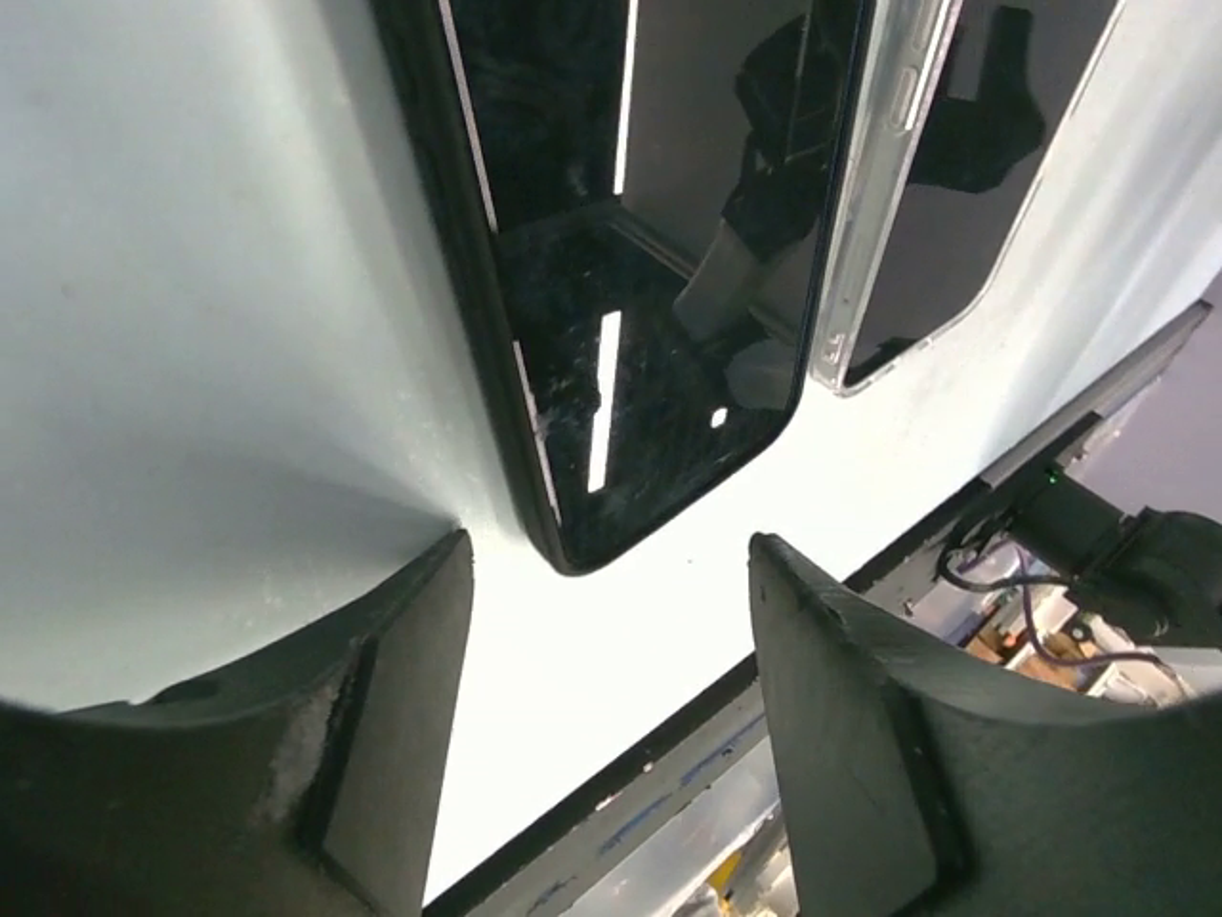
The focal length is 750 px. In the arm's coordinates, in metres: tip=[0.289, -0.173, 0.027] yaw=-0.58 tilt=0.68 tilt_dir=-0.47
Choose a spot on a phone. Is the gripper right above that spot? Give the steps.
Phone: at (631, 157)
Going straight down, the gripper lands at: (580, 525)
Offset right in the image ≈ 0.011 m
Offset up in the image ≈ 0.075 m
Image right, in the arm's axes = (cos(yaw), sin(yaw)) = (cos(-0.58), sin(-0.58)) = (0.836, -0.548)
Image up, in the arm's axes = (-sin(yaw), cos(yaw)) = (0.548, 0.836)
Move = offset right × image right + offset up × image up = 0.011 × (0.836, -0.548) + 0.075 × (0.548, 0.836) = (0.050, 0.057) m
New position = tip + move = (0.289, -0.173) + (0.050, 0.057) = (0.339, -0.116) m
Distance to move = √(0.050² + 0.057²) = 0.076 m
Lined up (within 0.02 m)? 0.076 ≥ 0.02, so no
